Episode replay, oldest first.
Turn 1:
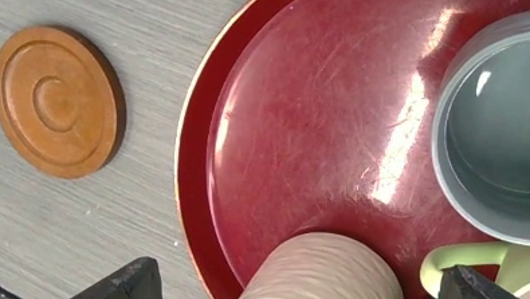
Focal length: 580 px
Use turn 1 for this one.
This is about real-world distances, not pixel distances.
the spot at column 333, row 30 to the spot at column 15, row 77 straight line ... 24.1 centimetres
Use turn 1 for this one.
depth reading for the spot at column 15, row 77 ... 44.0 centimetres
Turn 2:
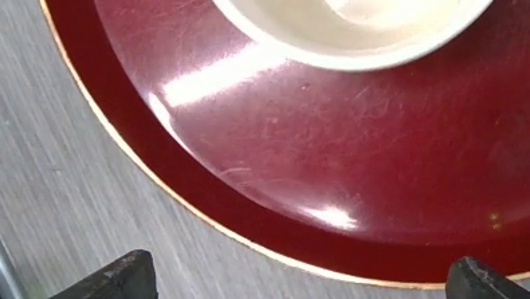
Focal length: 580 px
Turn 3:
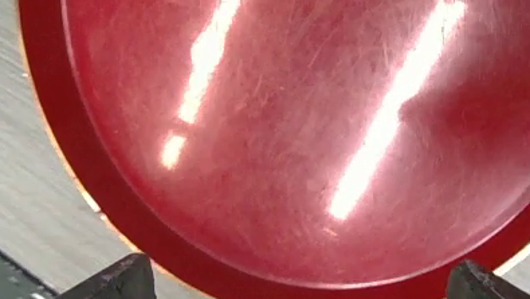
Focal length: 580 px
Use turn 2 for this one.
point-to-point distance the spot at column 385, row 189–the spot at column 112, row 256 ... 13.2 centimetres
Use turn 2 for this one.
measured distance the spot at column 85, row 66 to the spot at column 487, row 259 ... 17.8 centimetres
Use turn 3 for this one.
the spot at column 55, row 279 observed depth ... 39.5 centimetres
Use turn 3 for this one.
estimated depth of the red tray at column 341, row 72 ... 28.1 centimetres
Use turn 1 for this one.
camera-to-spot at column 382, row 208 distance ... 35.8 centimetres
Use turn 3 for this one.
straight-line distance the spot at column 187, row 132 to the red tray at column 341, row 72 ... 9.4 centimetres
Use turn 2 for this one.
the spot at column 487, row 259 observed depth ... 22.2 centimetres
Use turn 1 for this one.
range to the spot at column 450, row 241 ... 34.5 centimetres
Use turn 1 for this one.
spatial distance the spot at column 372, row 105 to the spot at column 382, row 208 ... 6.5 centimetres
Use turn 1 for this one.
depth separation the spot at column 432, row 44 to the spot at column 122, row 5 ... 7.7 centimetres
